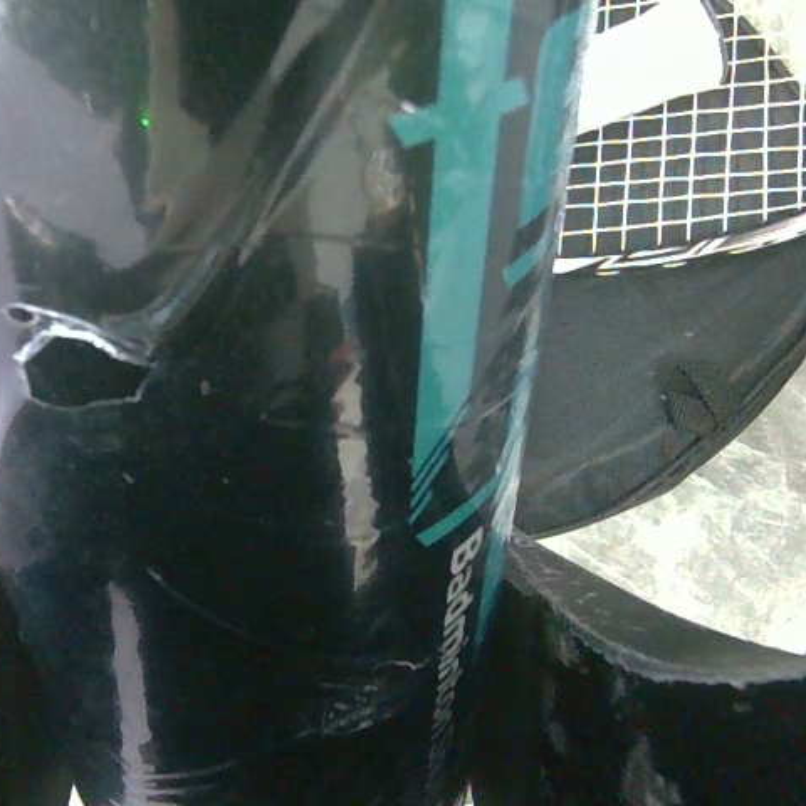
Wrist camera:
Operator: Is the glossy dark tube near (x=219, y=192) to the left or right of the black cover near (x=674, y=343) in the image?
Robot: Left
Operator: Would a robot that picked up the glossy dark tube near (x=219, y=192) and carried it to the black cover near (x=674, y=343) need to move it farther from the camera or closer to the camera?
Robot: Farther
